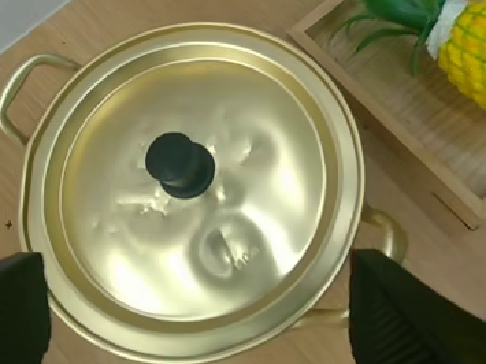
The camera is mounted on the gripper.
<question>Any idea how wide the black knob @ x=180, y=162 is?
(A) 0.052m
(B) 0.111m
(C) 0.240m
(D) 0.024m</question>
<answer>D</answer>
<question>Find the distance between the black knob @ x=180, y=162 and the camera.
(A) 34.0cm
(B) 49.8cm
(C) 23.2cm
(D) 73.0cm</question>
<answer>C</answer>
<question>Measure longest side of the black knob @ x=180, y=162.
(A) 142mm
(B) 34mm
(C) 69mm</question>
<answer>B</answer>
